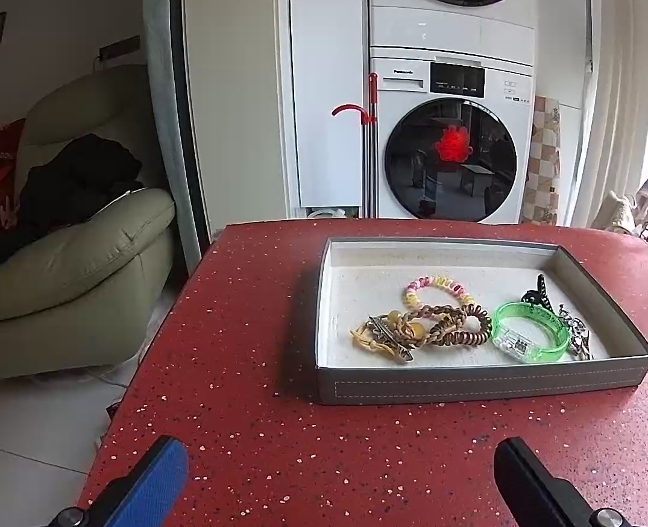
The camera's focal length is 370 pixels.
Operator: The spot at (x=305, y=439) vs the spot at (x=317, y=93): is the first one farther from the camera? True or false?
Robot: False.
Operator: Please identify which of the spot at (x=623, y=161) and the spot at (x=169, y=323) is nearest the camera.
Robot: The spot at (x=169, y=323).
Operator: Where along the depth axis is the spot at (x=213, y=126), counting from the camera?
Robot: 38.6 inches.
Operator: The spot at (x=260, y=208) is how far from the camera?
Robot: 43.0 inches.
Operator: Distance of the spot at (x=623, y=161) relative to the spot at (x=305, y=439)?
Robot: 52.4 inches.
